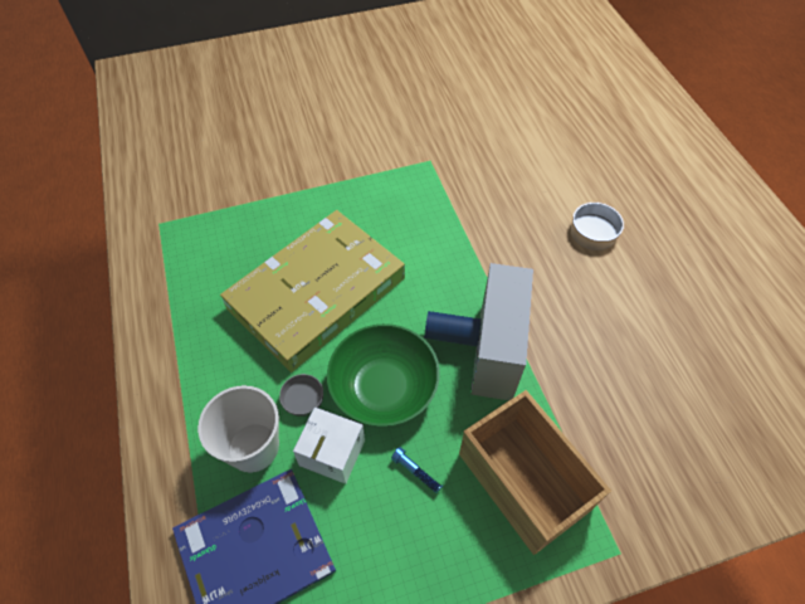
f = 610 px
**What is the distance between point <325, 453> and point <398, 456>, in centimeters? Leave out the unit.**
8.9

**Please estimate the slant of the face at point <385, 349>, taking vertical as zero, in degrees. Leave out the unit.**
49

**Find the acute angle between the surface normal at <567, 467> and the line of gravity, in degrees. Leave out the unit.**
90

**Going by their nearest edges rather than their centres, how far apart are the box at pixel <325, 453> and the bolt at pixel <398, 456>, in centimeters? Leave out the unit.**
3.9

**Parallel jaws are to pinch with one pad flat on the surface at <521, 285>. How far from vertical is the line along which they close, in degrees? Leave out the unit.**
0

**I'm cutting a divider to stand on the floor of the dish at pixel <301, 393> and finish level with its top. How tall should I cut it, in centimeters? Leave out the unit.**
1.4

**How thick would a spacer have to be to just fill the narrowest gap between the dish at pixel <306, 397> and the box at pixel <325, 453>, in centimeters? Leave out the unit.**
1.3

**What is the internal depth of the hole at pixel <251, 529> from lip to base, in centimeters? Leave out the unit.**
0.3

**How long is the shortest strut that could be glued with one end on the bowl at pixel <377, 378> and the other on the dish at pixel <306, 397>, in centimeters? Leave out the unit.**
1.6

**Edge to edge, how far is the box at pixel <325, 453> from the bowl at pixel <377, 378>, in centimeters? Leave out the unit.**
0.7

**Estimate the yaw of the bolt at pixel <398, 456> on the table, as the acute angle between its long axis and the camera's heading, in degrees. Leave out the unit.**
49

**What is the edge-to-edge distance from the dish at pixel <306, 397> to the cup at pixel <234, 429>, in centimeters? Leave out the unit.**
2.2

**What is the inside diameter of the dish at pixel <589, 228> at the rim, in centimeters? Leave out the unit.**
7.0

